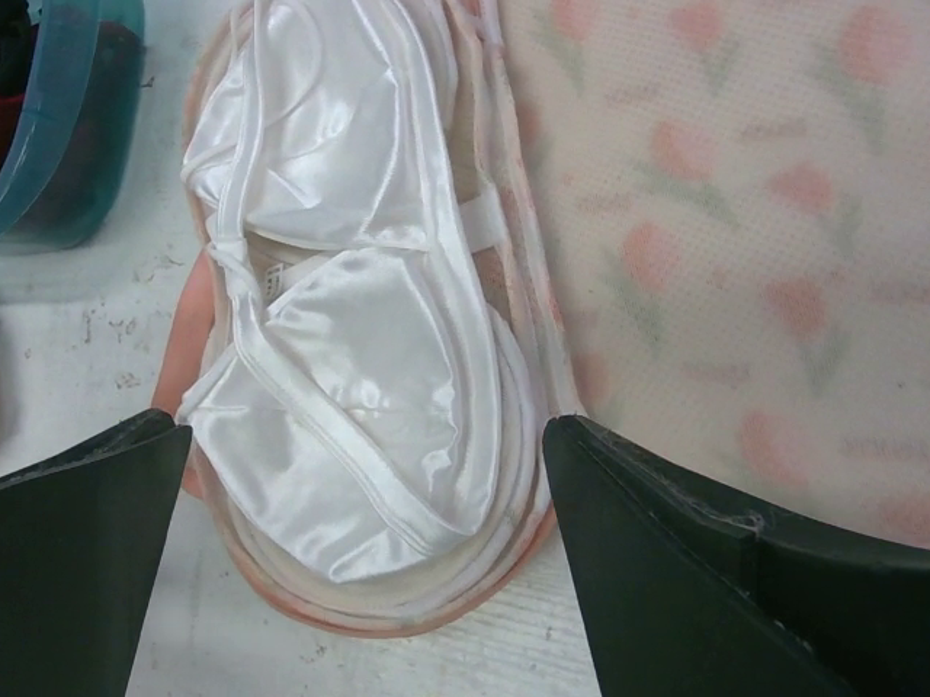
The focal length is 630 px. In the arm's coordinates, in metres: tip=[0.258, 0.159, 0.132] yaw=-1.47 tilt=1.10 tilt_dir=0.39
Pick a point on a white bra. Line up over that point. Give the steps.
White bra: at (359, 413)
Where the gripper would land: (495, 432)
Error right in the image: about -0.057 m
Error up in the image: about 0.009 m
Image right, in the arm's axes = (cos(yaw), sin(yaw)) = (cos(-1.47), sin(-1.47)) = (0.101, -0.995)
Image up, in the arm's axes = (-sin(yaw), cos(yaw)) = (0.995, 0.101)
Move = error right * image right + error up * image up = -0.057 * (0.101, -0.995) + 0.009 * (0.995, 0.101) = (0.003, 0.058) m
Goal = tip + move = (0.258, 0.159) + (0.003, 0.058) = (0.261, 0.217) m
Length of the move = sqrt(0.003^2 + 0.058^2) = 0.058 m
Lined up already (within 0.02 m)? 0.058 >= 0.02, so no
